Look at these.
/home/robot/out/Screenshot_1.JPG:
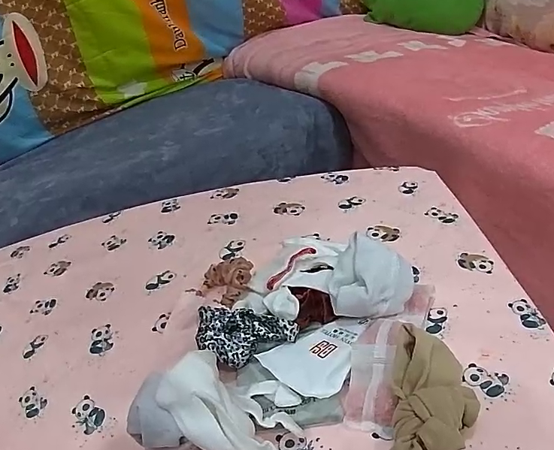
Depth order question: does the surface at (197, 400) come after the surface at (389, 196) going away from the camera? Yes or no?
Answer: No.
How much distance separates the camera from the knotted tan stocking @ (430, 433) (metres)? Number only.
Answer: 0.230
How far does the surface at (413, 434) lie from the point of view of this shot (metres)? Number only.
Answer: 0.243
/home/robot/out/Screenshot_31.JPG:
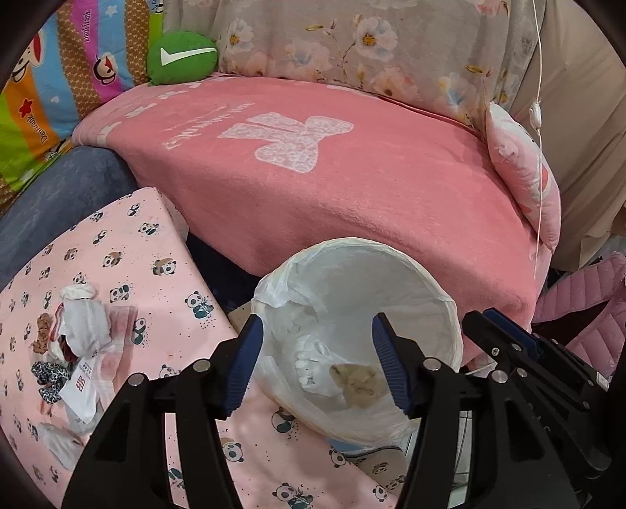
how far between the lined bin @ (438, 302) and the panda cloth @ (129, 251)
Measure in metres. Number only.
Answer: 0.430
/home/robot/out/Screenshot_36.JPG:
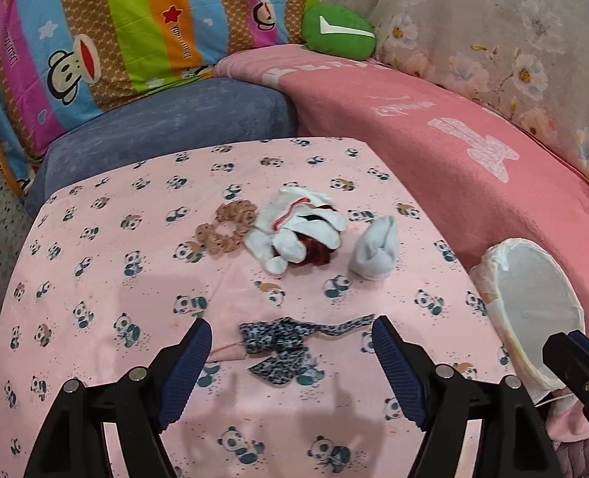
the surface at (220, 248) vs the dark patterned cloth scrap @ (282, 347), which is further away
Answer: surface at (220, 248)
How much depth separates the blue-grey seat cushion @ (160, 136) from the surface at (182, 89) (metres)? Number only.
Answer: 0.236
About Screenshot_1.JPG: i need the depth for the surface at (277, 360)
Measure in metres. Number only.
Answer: 0.315
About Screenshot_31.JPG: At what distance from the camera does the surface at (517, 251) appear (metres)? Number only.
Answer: 0.336
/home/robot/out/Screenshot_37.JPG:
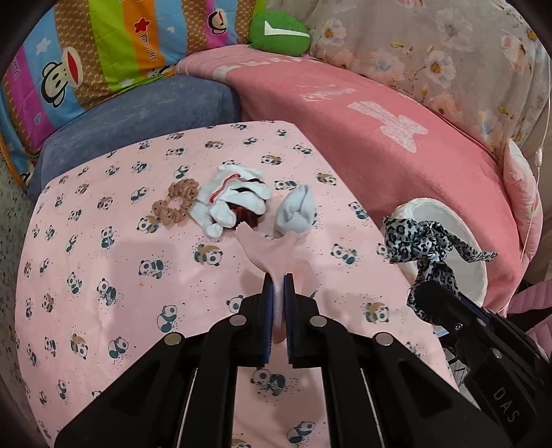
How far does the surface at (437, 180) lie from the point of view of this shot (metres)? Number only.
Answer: 0.360
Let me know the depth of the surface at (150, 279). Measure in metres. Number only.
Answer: 0.207
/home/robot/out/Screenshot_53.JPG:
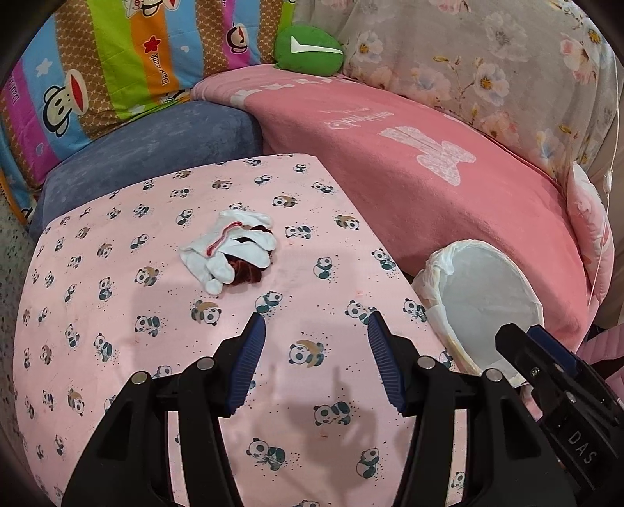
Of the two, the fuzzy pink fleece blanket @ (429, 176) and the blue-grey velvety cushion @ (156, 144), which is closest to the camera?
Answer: fuzzy pink fleece blanket
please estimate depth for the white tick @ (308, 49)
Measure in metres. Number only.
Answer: 0.816
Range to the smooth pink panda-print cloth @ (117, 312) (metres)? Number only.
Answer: 0.206
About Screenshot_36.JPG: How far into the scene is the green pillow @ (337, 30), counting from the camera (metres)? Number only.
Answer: 0.865
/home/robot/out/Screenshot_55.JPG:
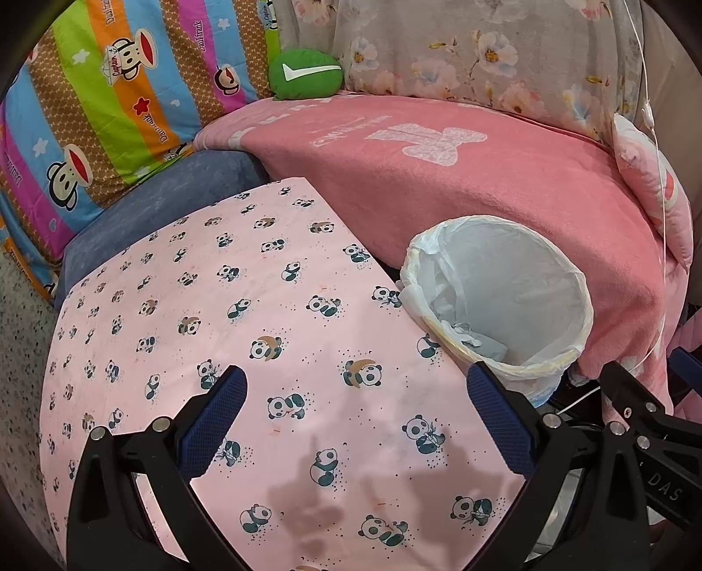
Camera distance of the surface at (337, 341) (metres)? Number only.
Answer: 0.257
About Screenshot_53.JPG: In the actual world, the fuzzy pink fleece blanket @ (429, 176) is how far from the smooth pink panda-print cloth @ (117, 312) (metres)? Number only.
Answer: 0.535
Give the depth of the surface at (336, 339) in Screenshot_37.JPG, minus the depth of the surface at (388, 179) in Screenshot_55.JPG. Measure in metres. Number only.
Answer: -0.393
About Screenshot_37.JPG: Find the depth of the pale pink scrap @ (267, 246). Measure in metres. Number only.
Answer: 0.151
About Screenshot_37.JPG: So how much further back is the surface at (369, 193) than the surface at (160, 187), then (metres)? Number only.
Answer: 0.188
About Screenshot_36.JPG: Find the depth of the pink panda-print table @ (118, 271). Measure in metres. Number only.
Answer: 0.245
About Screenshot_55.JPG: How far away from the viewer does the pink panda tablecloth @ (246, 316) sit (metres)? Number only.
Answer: 0.283
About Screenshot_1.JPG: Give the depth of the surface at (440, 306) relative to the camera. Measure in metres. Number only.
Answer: 0.367
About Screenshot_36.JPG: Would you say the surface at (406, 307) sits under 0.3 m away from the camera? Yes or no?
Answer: Yes.
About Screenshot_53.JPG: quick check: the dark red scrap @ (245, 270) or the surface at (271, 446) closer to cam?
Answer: surface at (271, 446)
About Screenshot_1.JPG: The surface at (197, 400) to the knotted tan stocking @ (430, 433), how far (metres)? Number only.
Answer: 0.137
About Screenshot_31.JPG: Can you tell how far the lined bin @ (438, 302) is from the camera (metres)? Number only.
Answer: 0.284
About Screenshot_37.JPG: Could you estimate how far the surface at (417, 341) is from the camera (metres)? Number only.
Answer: 0.201
